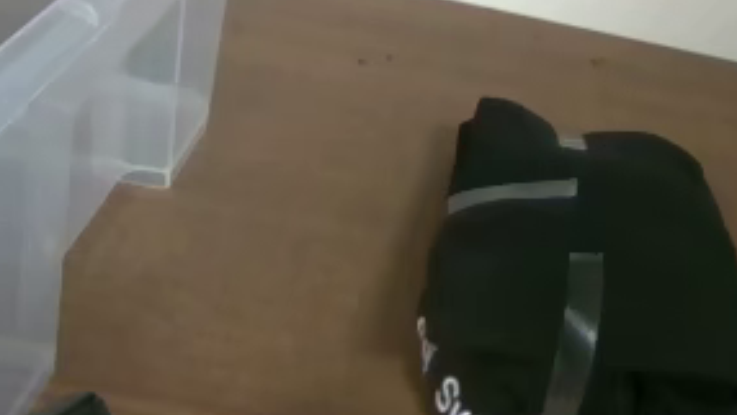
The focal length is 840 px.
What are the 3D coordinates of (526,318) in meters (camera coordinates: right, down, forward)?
(0.055, 0.038, 0.285)

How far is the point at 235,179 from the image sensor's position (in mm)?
402

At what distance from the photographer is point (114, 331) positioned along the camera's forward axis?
0.323 metres

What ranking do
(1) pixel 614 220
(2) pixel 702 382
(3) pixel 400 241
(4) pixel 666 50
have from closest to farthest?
(2) pixel 702 382 < (1) pixel 614 220 < (3) pixel 400 241 < (4) pixel 666 50

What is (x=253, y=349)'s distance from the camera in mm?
323

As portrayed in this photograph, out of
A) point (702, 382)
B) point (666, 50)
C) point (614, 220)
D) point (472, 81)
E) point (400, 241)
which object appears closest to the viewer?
point (702, 382)

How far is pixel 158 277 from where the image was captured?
34.6 centimetres

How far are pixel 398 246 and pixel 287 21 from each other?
8.60 inches

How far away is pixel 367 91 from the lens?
485mm

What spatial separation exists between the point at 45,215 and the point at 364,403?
0.123m

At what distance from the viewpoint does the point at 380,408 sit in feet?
1.011

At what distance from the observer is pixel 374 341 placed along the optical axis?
332 mm

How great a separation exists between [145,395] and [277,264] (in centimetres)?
8.0

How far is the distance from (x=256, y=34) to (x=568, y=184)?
25.3 centimetres

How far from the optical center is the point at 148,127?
0.366m

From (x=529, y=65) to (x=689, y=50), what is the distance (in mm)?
152

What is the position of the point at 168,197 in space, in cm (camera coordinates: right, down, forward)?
(-8.4, -0.6, 38.6)

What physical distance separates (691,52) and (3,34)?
0.453 metres

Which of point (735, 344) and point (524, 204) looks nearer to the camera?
point (735, 344)

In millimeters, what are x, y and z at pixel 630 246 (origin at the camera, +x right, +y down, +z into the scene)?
(99, 15, 308)

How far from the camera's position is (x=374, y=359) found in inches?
12.81

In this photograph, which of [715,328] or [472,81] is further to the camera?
[472,81]

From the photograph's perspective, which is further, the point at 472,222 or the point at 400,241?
the point at 400,241
